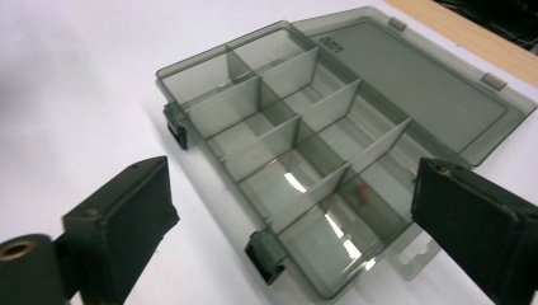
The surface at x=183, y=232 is 0 cm above the table.
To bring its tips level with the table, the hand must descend 9 cm.
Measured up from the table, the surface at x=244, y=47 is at 3 cm.
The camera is 19 cm above the table.
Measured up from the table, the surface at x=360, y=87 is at 3 cm.
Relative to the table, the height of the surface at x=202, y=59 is 4 cm.
